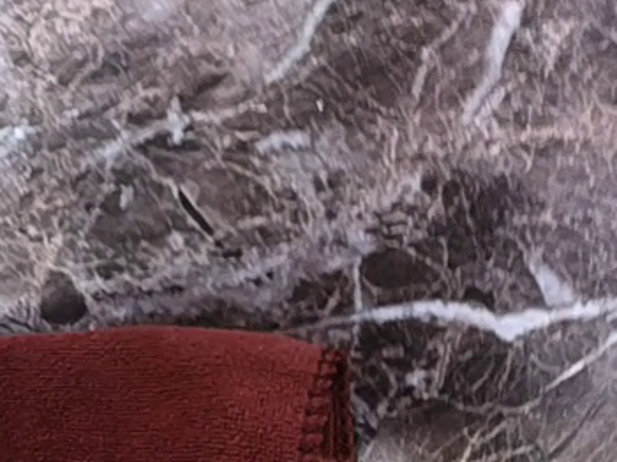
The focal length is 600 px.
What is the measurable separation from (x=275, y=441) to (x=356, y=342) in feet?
0.143

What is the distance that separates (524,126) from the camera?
0.164 m

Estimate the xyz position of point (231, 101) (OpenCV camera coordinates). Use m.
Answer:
(-0.021, -0.037, 0.171)

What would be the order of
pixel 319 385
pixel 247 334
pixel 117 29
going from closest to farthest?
pixel 319 385
pixel 247 334
pixel 117 29

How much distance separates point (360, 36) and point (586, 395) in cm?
12.0

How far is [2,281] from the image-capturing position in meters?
0.172

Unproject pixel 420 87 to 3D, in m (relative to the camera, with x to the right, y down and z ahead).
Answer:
(0.032, -0.041, 0.167)

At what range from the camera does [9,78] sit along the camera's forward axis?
0.581 feet

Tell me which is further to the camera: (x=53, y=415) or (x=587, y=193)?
(x=587, y=193)

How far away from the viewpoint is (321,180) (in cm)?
16.7

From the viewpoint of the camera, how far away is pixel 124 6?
0.576ft

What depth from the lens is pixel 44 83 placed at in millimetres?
176

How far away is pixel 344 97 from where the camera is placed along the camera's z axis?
16.8 cm

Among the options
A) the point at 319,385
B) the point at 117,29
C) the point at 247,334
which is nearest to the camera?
the point at 319,385

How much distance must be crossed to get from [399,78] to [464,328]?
0.234 feet

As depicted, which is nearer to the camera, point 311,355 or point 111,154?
point 311,355

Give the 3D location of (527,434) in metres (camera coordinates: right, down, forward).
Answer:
(0.064, 0.055, 0.157)

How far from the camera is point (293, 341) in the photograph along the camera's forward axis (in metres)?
0.160

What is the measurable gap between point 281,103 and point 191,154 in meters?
0.030

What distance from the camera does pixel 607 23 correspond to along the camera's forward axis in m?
0.164

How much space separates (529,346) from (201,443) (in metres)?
0.093

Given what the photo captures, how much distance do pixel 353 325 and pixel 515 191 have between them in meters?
0.059

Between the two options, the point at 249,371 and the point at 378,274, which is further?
the point at 378,274
